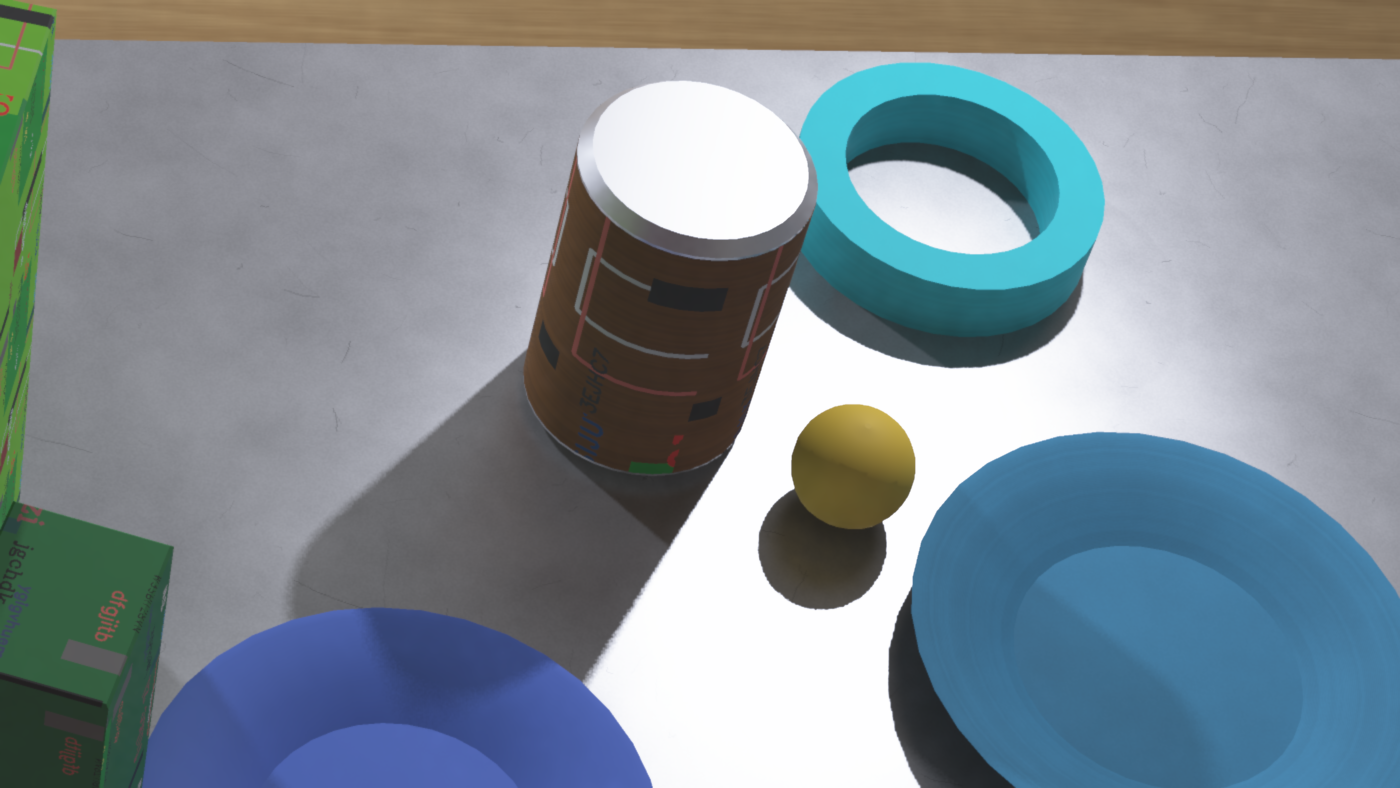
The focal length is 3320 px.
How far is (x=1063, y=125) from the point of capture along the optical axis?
3.834 feet

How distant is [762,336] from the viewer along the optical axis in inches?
40.30

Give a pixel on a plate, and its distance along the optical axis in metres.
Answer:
(1156,623), 1.054 metres

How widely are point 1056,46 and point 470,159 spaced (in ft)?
3.79

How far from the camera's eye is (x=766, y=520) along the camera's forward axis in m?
1.05

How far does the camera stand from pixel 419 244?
110.3cm

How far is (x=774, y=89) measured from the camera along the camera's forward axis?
1.19m

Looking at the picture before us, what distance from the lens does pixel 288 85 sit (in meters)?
1.14

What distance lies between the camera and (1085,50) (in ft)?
7.34

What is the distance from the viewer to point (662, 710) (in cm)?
99.8

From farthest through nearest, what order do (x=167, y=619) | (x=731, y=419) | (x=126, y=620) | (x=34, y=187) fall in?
(x=731, y=419)
(x=167, y=619)
(x=34, y=187)
(x=126, y=620)

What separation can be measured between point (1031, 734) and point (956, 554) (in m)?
0.07

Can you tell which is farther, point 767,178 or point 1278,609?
point 1278,609

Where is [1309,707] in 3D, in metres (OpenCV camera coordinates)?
(0.191, 0.098, 1.043)

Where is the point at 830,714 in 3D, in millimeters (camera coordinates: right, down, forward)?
(40, 97, 1010)

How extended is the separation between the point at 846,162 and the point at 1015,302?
0.294 feet

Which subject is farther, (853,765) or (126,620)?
(853,765)

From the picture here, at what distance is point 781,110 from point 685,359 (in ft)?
0.64

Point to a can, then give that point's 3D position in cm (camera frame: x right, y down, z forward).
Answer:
(667, 276), at (-1.0, -3.5, 98.3)
